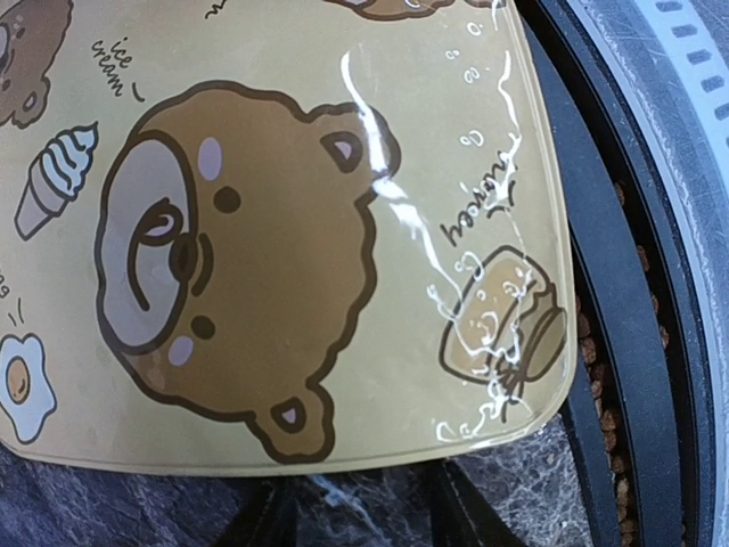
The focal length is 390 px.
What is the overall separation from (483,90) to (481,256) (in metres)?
0.04

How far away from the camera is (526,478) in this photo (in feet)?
0.31

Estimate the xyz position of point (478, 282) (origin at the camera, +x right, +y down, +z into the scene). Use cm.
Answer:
(2.7, 0.1, 8.2)

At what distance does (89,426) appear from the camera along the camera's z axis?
8.4 cm

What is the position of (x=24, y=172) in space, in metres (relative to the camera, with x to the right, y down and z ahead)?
(-0.094, -0.029, 0.081)

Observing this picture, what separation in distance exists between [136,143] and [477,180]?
0.264 ft

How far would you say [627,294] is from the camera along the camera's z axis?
3.64 inches

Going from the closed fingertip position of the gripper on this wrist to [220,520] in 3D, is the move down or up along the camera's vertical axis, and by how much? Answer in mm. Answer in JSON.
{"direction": "down", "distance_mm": 18}

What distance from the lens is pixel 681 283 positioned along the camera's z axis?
92mm

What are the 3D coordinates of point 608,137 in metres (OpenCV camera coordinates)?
(0.074, -0.040, 0.092)

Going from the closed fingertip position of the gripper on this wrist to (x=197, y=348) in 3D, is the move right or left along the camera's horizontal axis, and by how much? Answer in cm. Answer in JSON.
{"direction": "left", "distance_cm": 3.8}

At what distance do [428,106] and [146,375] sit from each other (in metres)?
0.09

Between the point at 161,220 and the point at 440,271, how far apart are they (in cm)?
6.3

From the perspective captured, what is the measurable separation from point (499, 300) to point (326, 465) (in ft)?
0.18

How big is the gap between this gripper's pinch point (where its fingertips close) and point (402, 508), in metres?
0.01

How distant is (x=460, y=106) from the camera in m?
0.08

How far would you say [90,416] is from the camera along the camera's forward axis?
0.274 ft

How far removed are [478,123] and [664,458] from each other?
0.12 metres

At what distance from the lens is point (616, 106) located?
0.297 feet

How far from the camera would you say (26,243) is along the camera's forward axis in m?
0.08

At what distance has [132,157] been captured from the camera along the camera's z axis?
8.1 cm

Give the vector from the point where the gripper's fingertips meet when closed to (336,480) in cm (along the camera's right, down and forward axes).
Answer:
(-0.7, 0.1, 0.2)
